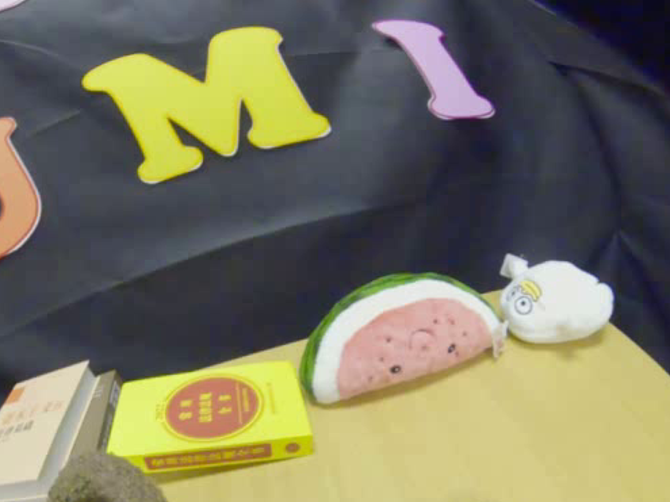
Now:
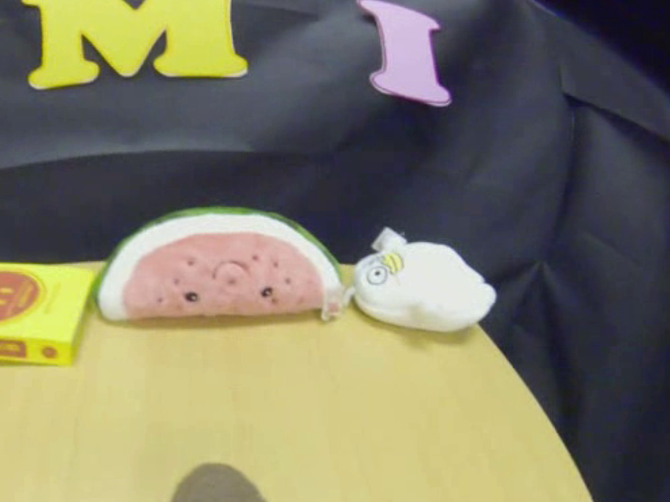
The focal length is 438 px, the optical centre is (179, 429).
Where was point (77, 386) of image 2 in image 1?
[325, 470]
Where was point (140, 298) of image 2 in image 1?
[352, 380]
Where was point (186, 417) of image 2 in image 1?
[435, 475]
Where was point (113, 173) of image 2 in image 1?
[255, 257]
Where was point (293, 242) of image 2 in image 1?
[457, 298]
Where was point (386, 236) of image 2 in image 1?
[510, 261]
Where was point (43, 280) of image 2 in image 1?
[253, 381]
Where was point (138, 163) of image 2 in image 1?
[274, 242]
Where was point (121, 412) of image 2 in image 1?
[383, 483]
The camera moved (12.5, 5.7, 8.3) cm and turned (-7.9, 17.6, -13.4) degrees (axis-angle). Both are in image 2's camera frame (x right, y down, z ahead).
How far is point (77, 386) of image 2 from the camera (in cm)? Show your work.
Match in image 1: (325, 470)
Lens distortion: too large to triangulate
Estimated depth ≈ 45.1 cm
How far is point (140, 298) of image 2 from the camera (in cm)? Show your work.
Match in image 1: (352, 380)
Lens distortion: too large to triangulate
Estimated depth ≈ 48.7 cm
